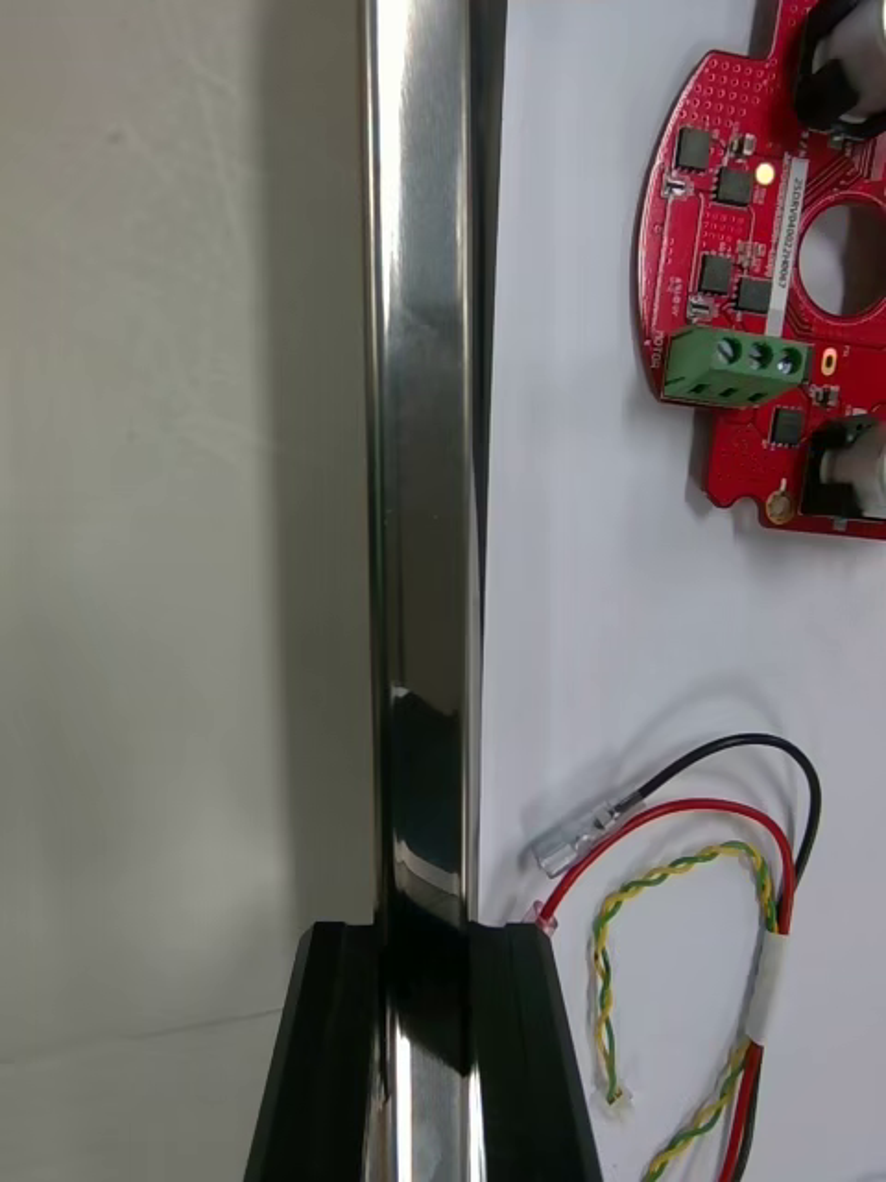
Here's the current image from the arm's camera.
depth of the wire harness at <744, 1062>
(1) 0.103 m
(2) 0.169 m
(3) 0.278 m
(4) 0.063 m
(2)
